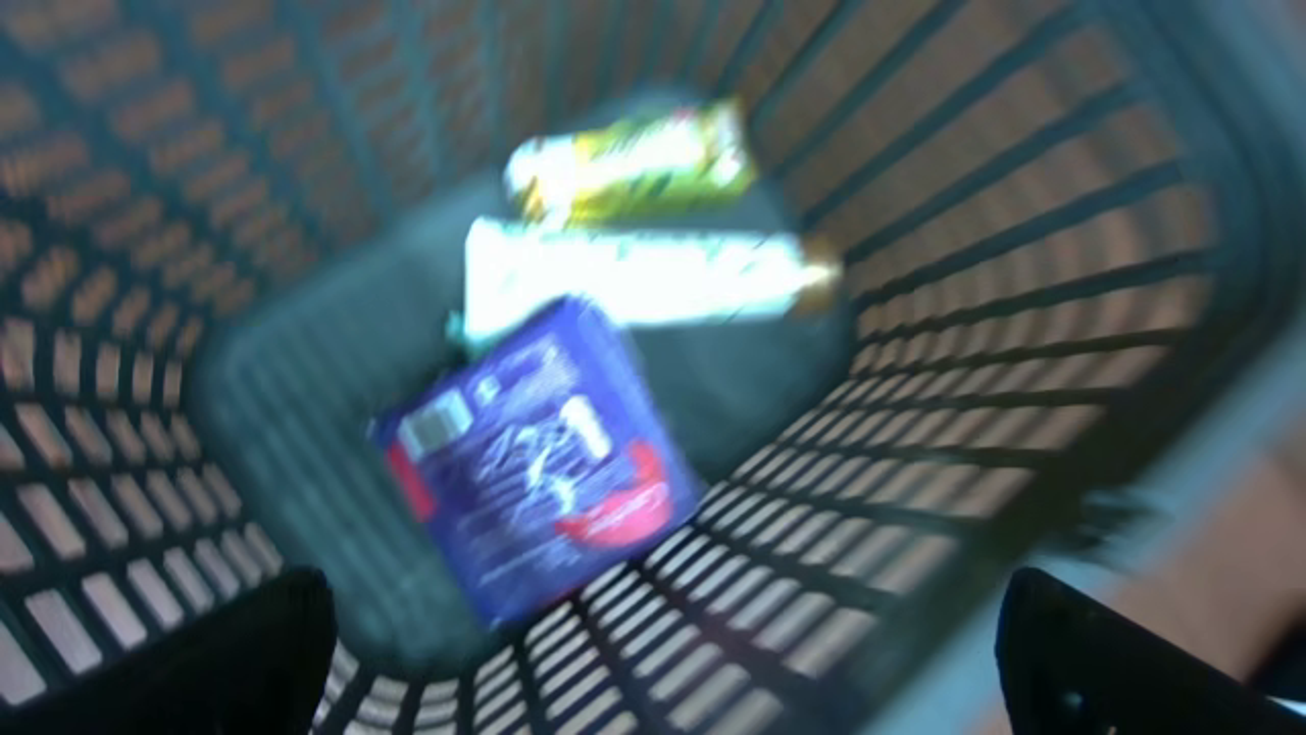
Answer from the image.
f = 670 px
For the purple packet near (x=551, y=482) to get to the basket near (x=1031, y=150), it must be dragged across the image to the right.
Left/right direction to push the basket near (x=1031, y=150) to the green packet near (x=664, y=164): left.
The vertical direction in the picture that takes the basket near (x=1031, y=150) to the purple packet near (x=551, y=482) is down.
